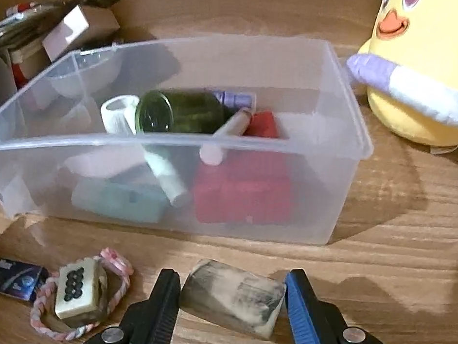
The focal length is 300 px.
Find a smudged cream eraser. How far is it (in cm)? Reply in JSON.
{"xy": [232, 298], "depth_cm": 11.4}
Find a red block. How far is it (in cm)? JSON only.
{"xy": [245, 184], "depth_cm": 14.3}
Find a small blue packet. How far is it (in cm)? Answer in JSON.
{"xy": [16, 277], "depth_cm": 15.9}
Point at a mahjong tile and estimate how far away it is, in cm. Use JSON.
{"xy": [81, 290], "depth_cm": 13.9}
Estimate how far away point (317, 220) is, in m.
0.16
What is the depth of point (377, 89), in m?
0.19
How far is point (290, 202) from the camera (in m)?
0.15
